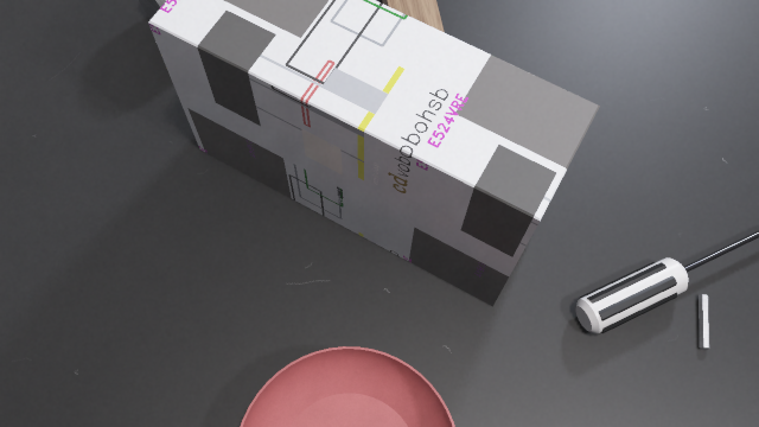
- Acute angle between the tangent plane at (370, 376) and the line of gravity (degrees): 43
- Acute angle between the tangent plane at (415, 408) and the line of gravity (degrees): 45
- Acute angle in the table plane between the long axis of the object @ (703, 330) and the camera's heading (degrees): 6
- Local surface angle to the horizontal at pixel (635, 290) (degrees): 8
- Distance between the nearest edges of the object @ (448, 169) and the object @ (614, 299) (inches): 1.6
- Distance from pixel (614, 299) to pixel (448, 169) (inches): 5.8
